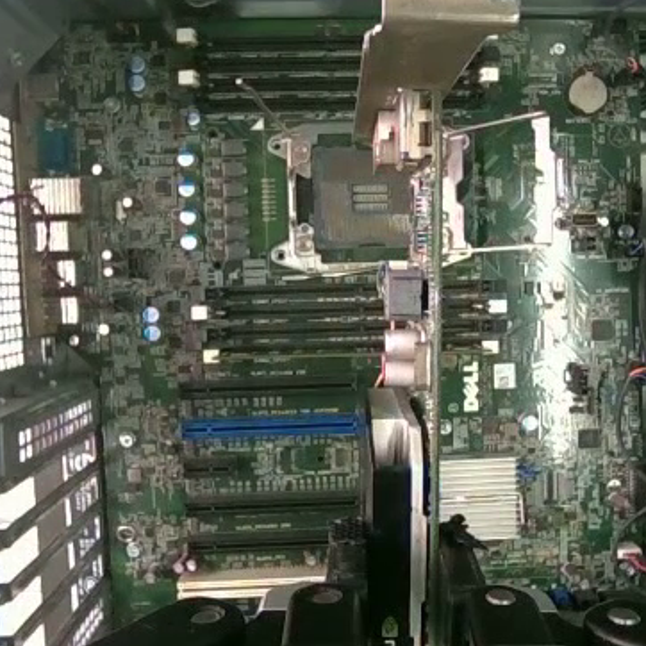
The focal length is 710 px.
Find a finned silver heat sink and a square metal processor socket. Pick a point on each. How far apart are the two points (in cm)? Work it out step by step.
Finned silver heat sink: at (482, 498), depth ≈ 36.9 cm
Square metal processor socket: at (331, 206), depth ≈ 35.9 cm
Gap in the image plane ≈ 17.1 cm
Depth gap = 36.9 − 35.9 = 1.0 cm
Total distance = √(gap in the image plane² + depth gap²) = √(17.1² + 1.0²) = 17.1 cm
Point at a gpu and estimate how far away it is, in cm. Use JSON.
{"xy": [398, 489], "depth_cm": 13.8}
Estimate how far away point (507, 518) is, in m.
0.371
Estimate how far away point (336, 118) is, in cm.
35.7
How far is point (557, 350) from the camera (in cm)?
37.1
